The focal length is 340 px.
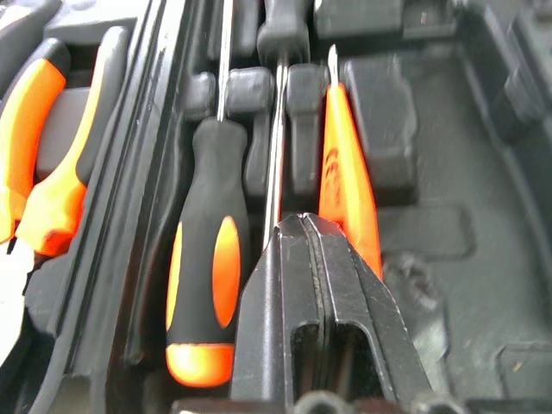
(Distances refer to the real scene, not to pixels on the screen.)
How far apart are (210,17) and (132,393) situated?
0.152m

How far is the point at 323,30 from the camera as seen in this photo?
0.139 metres

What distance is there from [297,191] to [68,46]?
13.4 centimetres

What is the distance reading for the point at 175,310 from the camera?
9.0 cm

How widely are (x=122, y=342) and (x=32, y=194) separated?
0.061m

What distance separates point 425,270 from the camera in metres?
0.105

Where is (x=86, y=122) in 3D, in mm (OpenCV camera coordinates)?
(-69, -31, 123)

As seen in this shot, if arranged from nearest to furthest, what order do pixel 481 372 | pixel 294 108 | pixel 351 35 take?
pixel 481 372, pixel 294 108, pixel 351 35

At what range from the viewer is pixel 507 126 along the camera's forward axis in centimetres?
11.4

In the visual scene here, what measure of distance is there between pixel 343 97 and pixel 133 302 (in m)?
0.093

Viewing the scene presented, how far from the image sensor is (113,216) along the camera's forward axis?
10.3cm

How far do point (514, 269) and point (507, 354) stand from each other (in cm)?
2.4

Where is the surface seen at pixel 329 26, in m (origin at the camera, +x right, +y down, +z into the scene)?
(0.022, -0.074, 0.138)

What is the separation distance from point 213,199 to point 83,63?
0.361 feet

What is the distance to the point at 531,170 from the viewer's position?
0.107 meters

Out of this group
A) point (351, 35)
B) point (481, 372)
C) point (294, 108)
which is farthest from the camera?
point (351, 35)

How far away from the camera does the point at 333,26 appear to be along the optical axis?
0.453 ft

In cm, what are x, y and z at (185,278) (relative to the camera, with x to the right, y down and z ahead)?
(-2.5, 1.9, 9.3)

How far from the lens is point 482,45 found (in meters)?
0.125

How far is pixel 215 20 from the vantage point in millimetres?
155

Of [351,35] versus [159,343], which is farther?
[351,35]

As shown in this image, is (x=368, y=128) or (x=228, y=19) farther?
(x=228, y=19)

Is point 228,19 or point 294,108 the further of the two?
point 228,19
